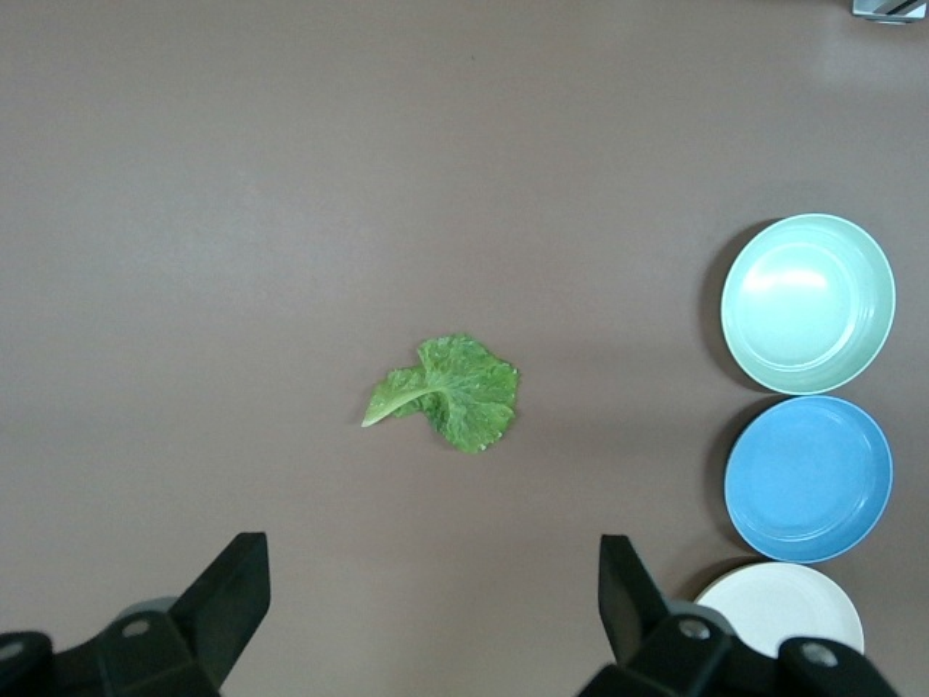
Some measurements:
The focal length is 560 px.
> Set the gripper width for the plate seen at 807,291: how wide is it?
20 cm
